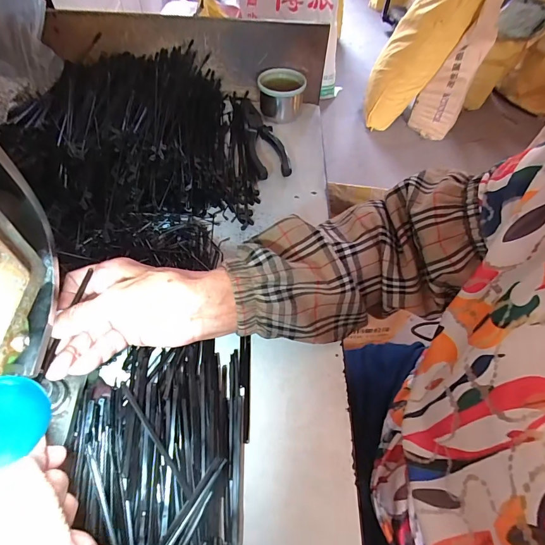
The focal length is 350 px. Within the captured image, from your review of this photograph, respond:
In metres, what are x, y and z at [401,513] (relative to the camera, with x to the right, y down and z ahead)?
(0.115, 0.215, 0.317)

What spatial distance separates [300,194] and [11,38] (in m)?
0.458

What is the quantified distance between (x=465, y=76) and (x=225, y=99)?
4.991 ft

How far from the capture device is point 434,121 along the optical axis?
181.4 cm

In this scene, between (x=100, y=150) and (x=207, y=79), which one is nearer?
(x=100, y=150)

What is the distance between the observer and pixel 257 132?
50.8 centimetres

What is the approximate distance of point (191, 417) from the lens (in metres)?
0.283

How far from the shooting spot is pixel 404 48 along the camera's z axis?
163.5 cm

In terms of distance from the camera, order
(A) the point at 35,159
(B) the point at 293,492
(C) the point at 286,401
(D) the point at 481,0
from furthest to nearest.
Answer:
(D) the point at 481,0, (A) the point at 35,159, (C) the point at 286,401, (B) the point at 293,492

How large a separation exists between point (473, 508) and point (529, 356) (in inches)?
4.84

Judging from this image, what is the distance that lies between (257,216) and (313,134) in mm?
189

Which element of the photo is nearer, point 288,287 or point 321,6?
point 288,287

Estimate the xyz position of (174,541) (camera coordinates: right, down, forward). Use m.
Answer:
(-0.065, 0.178, 0.234)

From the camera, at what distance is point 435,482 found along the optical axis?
292 millimetres

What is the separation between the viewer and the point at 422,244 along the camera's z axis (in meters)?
0.289

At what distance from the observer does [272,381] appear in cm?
31.5

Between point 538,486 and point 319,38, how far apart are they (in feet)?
1.830

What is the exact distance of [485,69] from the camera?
185.9 centimetres

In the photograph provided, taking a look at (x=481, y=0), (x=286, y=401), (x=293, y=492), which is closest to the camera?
(x=293, y=492)

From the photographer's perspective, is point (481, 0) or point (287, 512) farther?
point (481, 0)

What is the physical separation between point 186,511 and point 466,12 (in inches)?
75.13

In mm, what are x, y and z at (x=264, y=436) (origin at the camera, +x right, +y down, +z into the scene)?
(-6, 133, 288)

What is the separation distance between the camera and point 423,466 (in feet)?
1.003
